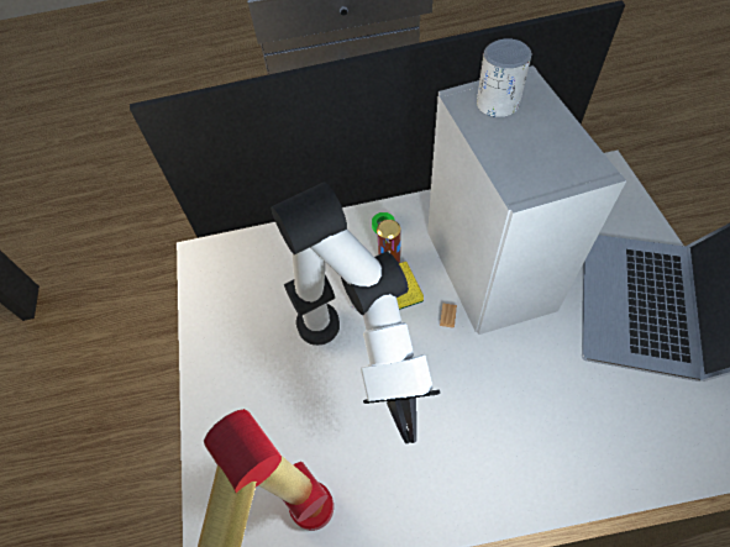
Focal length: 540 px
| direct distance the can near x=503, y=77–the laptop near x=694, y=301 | 69.2 cm. |
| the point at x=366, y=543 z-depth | 100.2 cm. |
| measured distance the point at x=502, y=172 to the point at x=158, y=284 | 166.6 cm. |
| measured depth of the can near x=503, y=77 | 88.3 cm. |
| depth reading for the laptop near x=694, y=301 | 121.3 cm. |
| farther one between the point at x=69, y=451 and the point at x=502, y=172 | The point at x=69, y=451. |
